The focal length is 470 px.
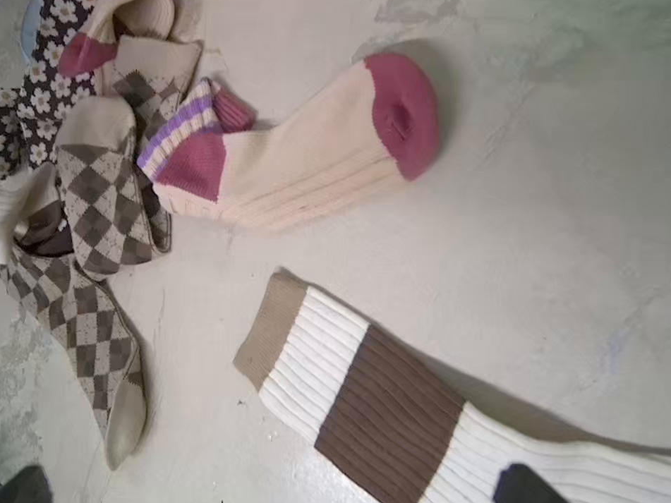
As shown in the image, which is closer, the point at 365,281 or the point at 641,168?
the point at 641,168

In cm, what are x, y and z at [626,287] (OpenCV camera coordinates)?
(12.2, 1.4, 22.3)

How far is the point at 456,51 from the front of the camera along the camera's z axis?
265 millimetres

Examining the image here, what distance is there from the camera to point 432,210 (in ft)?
0.871

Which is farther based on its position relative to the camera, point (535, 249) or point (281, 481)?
point (281, 481)

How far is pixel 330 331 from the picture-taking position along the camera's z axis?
0.937ft

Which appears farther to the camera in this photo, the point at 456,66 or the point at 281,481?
the point at 281,481

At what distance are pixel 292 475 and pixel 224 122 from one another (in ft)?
0.741

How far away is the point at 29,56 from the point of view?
1.379 feet

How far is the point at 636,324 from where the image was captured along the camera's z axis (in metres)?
0.221

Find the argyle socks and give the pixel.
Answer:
[109, 191]

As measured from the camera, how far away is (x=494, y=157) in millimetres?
252

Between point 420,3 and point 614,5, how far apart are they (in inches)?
3.70

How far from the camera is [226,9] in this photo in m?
0.350

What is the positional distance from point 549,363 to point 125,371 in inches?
10.95

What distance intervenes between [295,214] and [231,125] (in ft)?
0.286

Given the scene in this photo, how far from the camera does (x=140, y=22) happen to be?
371 millimetres

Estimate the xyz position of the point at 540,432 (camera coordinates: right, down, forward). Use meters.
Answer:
(0.091, 0.076, 0.235)
